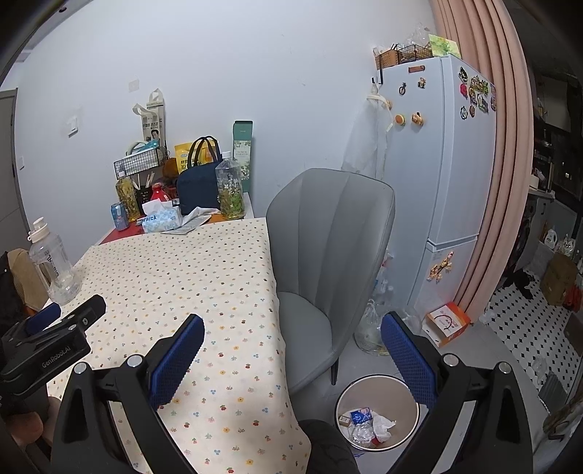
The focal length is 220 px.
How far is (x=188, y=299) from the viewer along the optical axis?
1.322ft

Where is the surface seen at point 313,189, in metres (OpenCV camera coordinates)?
(0.076, -0.205, 0.744)

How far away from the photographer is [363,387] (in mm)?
562

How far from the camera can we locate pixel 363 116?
1.027m

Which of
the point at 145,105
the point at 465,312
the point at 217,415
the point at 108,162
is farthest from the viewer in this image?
the point at 465,312

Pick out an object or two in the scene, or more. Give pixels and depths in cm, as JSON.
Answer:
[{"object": "round trash bin", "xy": [377, 412], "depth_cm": 61.1}, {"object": "fridge", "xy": [445, 175], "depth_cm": 72.2}, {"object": "grey chair", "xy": [332, 263], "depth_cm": 70.0}]

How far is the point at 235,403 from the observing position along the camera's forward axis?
0.757 ft

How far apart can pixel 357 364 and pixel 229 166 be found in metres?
1.061

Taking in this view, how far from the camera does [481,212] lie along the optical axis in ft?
2.864

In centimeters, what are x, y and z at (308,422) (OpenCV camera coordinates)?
(3.7, 37.5, 38.0)

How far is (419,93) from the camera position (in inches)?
27.22

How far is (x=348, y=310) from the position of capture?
58.0 cm

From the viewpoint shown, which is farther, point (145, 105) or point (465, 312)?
point (465, 312)

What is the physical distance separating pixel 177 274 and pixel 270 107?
0.919 m

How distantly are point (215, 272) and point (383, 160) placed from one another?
0.987 meters

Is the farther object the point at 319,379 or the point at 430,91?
the point at 319,379

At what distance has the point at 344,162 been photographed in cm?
116.3

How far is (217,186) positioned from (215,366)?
2.130 feet
